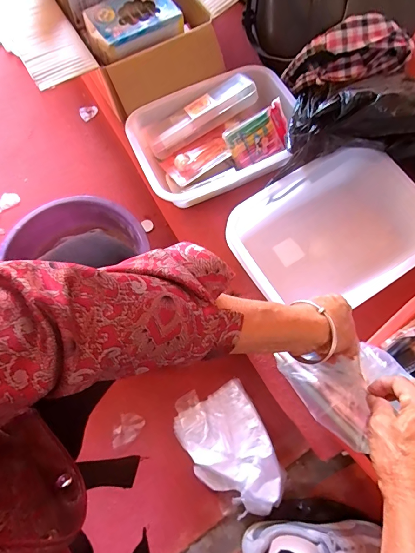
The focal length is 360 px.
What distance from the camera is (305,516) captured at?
0.593 m

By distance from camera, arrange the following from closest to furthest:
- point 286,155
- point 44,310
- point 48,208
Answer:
1. point 44,310
2. point 286,155
3. point 48,208

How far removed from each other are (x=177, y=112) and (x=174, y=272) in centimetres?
49.9

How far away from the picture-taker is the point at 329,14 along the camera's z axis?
572mm

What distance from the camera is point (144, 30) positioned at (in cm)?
62.4

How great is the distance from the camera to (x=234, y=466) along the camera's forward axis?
0.613m

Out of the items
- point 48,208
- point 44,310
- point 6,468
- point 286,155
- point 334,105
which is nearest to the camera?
point 44,310

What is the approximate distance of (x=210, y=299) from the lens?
27.1 cm

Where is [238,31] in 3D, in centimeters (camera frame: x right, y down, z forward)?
(6.1, -47.4, 68.6)

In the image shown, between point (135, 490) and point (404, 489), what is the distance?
1.684ft

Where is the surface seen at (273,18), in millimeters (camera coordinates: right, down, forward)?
(111, -434, 597)

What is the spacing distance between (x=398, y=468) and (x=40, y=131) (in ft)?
3.590

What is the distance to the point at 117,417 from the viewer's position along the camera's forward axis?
67.7cm

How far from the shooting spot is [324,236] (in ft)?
1.989

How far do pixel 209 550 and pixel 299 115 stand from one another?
752mm

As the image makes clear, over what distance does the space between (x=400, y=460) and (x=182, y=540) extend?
18.84 inches

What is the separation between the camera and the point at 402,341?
514 millimetres

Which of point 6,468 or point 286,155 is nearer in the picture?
point 6,468

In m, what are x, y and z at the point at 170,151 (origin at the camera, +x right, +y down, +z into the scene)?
(-0.068, -0.229, 0.651)

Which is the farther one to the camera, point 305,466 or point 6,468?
point 305,466

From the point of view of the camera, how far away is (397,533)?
25.7 centimetres

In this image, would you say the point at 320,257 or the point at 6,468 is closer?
the point at 6,468

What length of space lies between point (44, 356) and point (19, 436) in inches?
4.24
